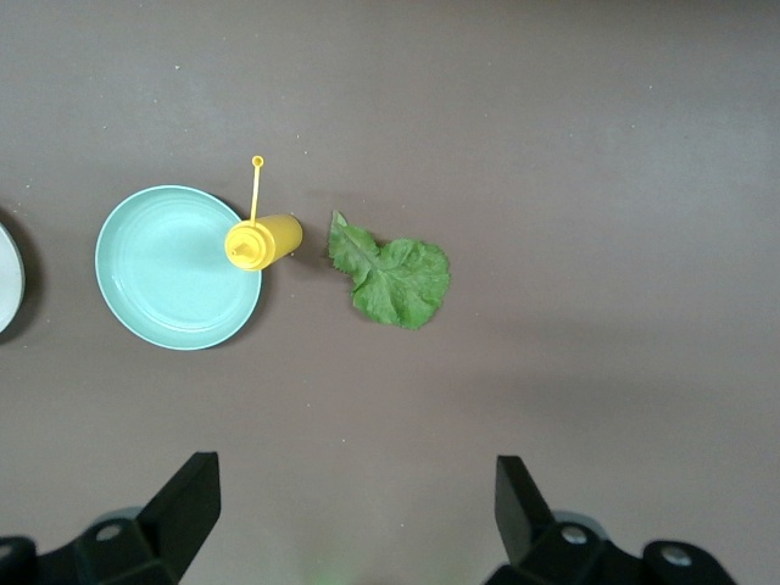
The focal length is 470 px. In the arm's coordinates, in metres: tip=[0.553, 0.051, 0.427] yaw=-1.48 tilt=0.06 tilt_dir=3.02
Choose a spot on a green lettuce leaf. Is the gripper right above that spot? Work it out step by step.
Green lettuce leaf: pixel (399, 277)
Spot straight below the gripper: (384, 284)
Offset right in the picture ~ 0.018 m
Offset up in the picture ~ 0.007 m
Picture right, in the arm's axes = (cos(yaw), sin(yaw)) = (cos(-1.48), sin(-1.48)) = (0.091, -0.996)
Picture up, in the arm's axes = (-sin(yaw), cos(yaw)) = (0.996, 0.091)
Move = offset right * picture right + offset up * picture up = 0.018 * (0.091, -0.996) + 0.007 * (0.996, 0.091) = (0.009, -0.017) m
New position = tip + move = (0.553, 0.051) + (0.009, -0.017) = (0.562, 0.034) m
Distance to move = sqrt(0.009**2 + (-0.017)**2) = 0.019 m
Lined up (within 0.02 m)? 0.019 < 0.02, so yes
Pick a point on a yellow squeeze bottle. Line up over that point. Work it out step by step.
Yellow squeeze bottle: pixel (256, 243)
Spot straight below the gripper: (384, 284)
Offset right in the picture ~ -0.111 m
Offset up in the picture ~ 0.060 m
Picture right, in the arm's axes = (cos(yaw), sin(yaw)) = (cos(-1.48), sin(-1.48)) = (0.091, -0.996)
Picture up, in the arm's axes = (-sin(yaw), cos(yaw)) = (0.996, 0.091)
Move = offset right * picture right + offset up * picture up = -0.111 * (0.091, -0.996) + 0.060 * (0.996, 0.091) = (0.050, 0.116) m
New position = tip + move = (0.553, 0.051) + (0.050, 0.116) = (0.603, 0.167) m
Distance to move = sqrt(0.050**2 + 0.116**2) = 0.126 m
Lined up to begin with (within 0.02 m)? 0.126 >= 0.02, so no
